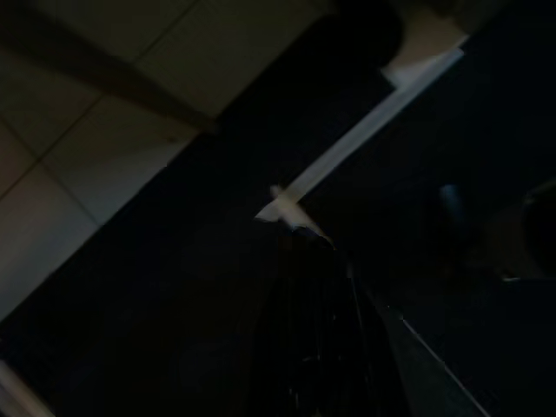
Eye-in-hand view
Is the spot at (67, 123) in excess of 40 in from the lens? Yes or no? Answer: No.
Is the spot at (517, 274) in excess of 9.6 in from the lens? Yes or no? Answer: Yes.
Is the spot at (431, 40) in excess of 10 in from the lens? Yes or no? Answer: Yes.
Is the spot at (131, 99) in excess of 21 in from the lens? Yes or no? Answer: No.
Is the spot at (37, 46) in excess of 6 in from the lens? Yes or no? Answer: Yes.
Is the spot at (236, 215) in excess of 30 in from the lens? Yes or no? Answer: No.
